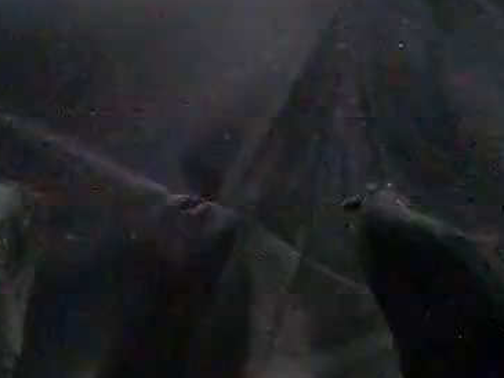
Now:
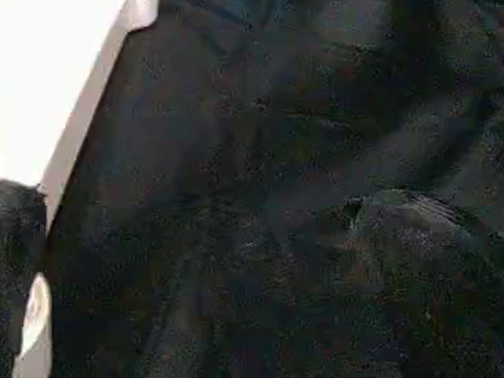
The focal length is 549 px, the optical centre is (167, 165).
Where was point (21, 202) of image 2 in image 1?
on the gripper
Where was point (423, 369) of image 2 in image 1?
on the gripper
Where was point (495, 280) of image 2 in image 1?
on the gripper
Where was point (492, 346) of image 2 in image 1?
on the gripper
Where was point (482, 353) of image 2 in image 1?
on the gripper
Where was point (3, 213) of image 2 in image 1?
on the gripper
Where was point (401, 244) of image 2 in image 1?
on the gripper
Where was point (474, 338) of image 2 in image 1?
on the gripper
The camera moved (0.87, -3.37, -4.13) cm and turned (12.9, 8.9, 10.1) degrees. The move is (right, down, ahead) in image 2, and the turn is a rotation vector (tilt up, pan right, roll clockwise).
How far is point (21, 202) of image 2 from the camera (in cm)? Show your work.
In image 1: it moves with the camera, so can't triangulate
Depth ≈ 9.1 cm
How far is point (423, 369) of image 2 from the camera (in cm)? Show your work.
In image 1: it moves with the camera, so can't triangulate
Depth ≈ 8.1 cm
